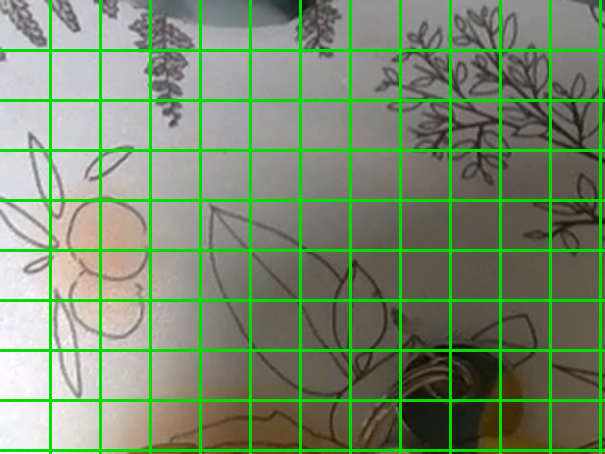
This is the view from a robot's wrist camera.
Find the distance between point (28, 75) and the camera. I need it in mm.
99 mm
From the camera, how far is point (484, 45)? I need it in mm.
88 mm
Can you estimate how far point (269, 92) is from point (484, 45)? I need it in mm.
24 mm
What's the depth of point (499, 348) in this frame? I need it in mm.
94 mm
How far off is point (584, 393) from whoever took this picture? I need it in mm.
93 mm
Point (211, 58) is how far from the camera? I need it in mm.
94 mm
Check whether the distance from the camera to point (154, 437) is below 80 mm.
no
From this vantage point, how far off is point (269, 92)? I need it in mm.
94 mm
